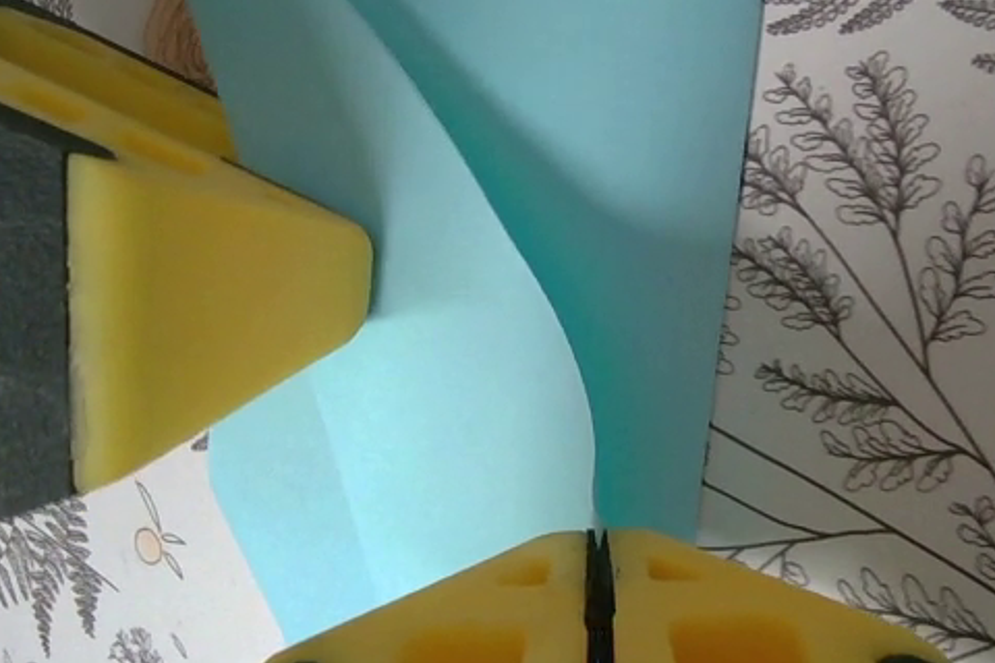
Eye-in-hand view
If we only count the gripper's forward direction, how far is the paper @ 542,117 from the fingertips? 4.3 centimetres.
